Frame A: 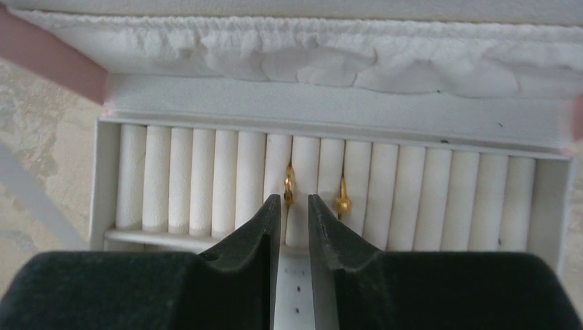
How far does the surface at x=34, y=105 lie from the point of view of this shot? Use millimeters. 246 millimeters.
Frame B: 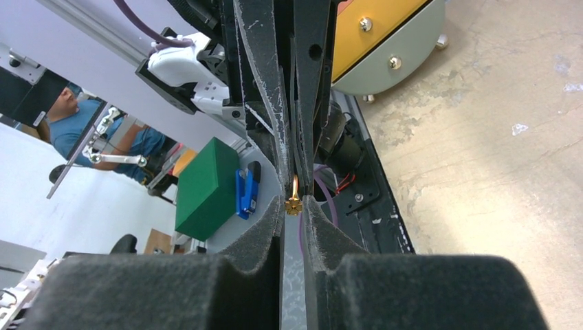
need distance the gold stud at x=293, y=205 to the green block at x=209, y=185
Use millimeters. 625 millimeters.
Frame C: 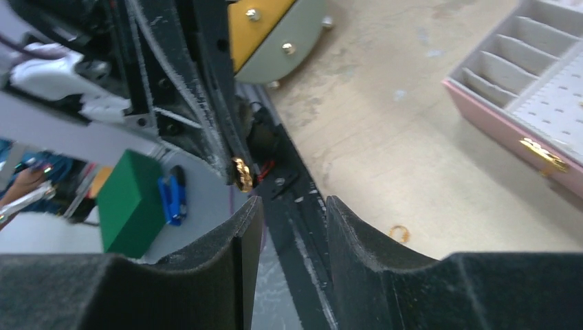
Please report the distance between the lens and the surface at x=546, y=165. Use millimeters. 259 millimeters.
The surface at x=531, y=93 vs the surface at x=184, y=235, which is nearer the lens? The surface at x=531, y=93.
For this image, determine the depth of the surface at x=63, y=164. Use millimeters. 1422 millimeters.
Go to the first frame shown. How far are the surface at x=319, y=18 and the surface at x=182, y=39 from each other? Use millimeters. 49 millimeters.
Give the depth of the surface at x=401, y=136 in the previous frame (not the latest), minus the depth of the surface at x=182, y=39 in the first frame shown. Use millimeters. 392 millimeters.
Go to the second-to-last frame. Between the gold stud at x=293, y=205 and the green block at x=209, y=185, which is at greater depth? The green block.
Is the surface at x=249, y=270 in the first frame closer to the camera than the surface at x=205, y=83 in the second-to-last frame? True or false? True.
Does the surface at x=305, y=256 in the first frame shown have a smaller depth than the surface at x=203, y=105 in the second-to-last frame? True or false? True.
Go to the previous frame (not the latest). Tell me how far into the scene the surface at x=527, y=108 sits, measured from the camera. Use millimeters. 371 millimeters.
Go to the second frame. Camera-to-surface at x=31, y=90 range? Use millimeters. 879 millimeters.
